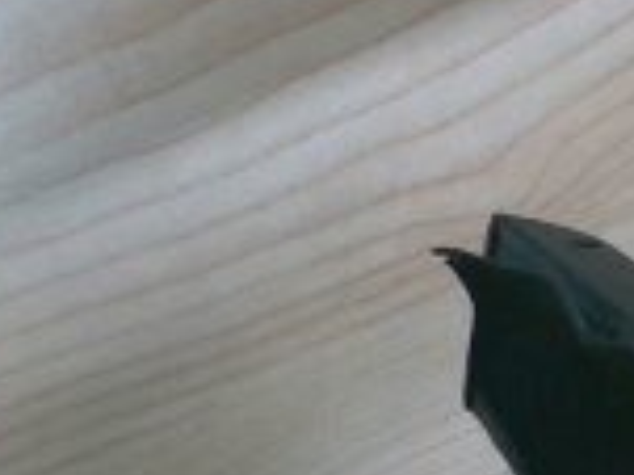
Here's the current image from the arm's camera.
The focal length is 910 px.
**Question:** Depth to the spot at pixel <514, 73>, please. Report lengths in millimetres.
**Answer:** Around 179 mm.

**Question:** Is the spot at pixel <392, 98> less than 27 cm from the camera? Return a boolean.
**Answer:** true

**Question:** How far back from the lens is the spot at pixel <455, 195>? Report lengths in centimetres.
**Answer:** I'd say 17.1 cm.

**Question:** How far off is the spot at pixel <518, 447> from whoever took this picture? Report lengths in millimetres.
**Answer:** Roughly 103 mm.

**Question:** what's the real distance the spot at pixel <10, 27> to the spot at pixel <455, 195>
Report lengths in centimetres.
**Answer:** Estimated: 8.7 cm.

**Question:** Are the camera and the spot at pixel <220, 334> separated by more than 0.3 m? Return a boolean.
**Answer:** false

